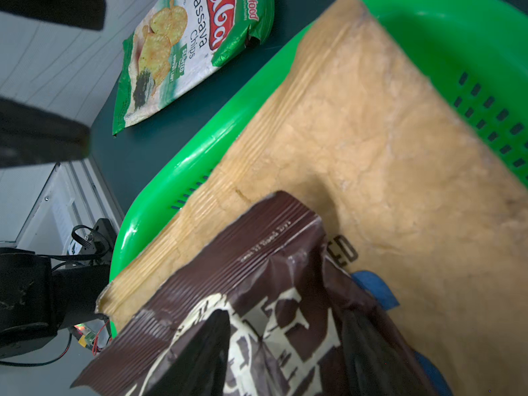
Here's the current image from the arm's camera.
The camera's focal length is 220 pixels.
Question: Determine the lateral and vertical displacement of the end effector required to align it with the tan bag located at (355, 138) in the gripper frame.
A) left: 0.029 meters, down: 0.067 meters B) right: 0.029 meters, up: 0.067 meters C) right: 0.029 meters, down: 0.067 meters D) left: 0.029 meters, up: 0.067 meters
Answer: B

Question: How far left or right of the fingertips is the green basket located at (513, 78)?
A) left: 0.092 meters B) right: 0.092 meters
Answer: B

Question: how much up/down does the arm need to go, in the end effector's frame, to face the green basket located at (513, 78) straight on
A) down: 0.087 meters B) up: 0.087 meters
Answer: B

